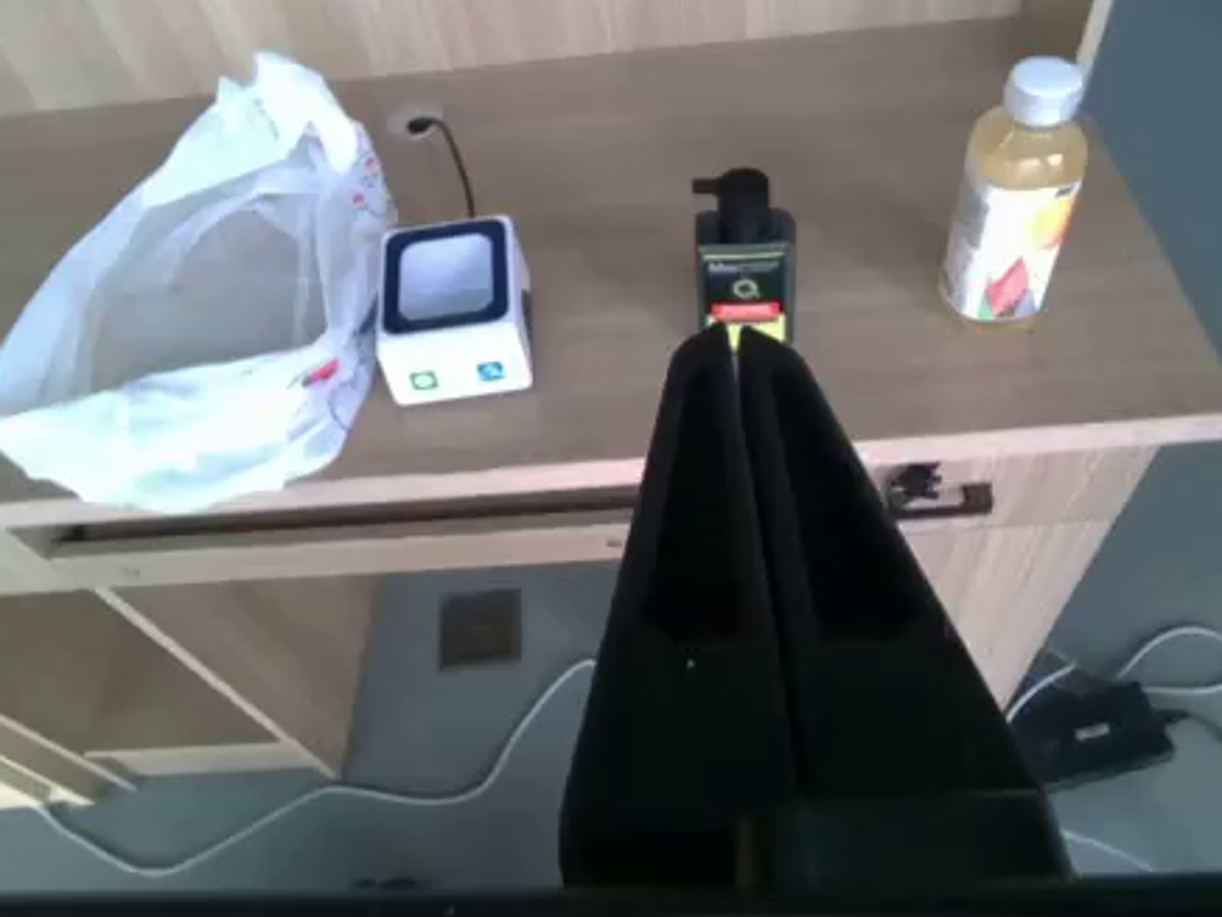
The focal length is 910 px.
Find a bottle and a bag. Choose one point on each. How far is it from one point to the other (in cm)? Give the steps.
Bottle: pixel (1027, 144), depth ≈ 47.7 cm
Bag: pixel (135, 326), depth ≈ 65.2 cm
Offset in the image plane ≈ 57.4 cm
Depth offset = 65.2 − 47.7 = 17.5 cm
Straight-line distance = √(offset in the image plane² + depth offset²) = √(57.4² + 17.5²) = 60.0 cm
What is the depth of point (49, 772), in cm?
107.2
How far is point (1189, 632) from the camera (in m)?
1.191
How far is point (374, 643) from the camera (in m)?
1.218
